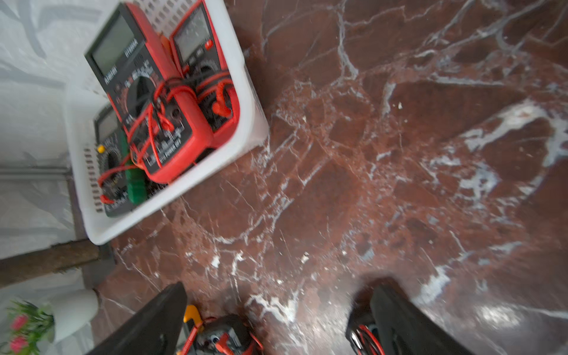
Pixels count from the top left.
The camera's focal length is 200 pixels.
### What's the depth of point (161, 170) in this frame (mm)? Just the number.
212

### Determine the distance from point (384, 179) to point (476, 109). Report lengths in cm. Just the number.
9.3

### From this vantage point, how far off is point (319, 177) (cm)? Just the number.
24.5

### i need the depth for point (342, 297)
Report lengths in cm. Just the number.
23.5

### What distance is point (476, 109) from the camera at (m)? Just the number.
0.177

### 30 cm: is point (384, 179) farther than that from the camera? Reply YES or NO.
NO

